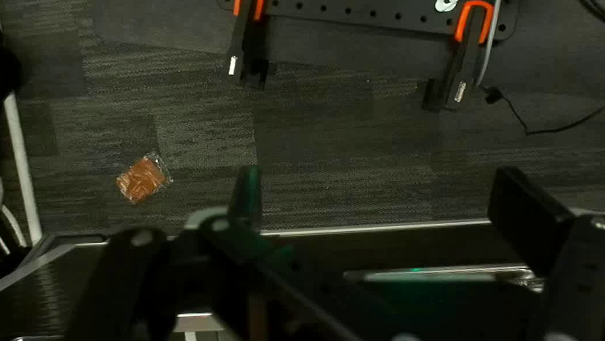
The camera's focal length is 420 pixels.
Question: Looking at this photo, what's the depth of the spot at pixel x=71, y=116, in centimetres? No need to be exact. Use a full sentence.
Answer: From the viewpoint of this photo, the spot at pixel x=71, y=116 is 161 cm away.

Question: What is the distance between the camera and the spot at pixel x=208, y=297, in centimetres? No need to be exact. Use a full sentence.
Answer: The camera sees the spot at pixel x=208, y=297 at a depth of 12 cm.

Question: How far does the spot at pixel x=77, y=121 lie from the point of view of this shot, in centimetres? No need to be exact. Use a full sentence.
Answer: The spot at pixel x=77, y=121 appears at a camera distance of 161 cm.

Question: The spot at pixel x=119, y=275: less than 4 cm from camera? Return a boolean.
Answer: false

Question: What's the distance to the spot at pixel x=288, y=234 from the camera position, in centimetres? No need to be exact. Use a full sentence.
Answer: Measured from the camera, the spot at pixel x=288, y=234 is 148 cm away.

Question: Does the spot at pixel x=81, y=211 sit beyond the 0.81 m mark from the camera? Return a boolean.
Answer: true

